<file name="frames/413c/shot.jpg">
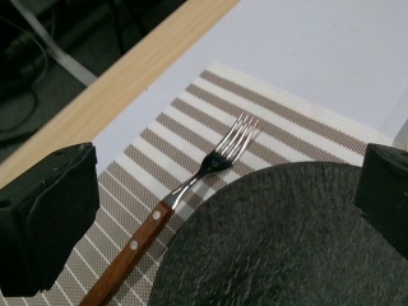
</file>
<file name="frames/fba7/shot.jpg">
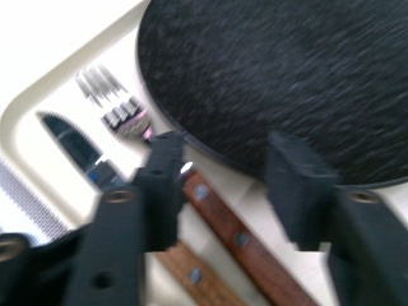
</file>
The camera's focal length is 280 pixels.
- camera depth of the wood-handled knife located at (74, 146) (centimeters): 16.1
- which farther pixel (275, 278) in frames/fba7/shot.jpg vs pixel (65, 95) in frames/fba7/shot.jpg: pixel (65, 95) in frames/fba7/shot.jpg
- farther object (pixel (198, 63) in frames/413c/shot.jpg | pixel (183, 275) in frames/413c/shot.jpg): pixel (198, 63) in frames/413c/shot.jpg
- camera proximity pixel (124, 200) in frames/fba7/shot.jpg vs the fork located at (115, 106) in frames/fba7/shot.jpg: pixel (124, 200) in frames/fba7/shot.jpg
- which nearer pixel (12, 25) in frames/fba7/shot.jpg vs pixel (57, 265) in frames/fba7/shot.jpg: pixel (57, 265) in frames/fba7/shot.jpg
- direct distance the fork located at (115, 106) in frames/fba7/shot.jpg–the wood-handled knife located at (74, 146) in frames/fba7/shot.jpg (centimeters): 3.6
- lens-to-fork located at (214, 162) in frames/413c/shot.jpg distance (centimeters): 23.5
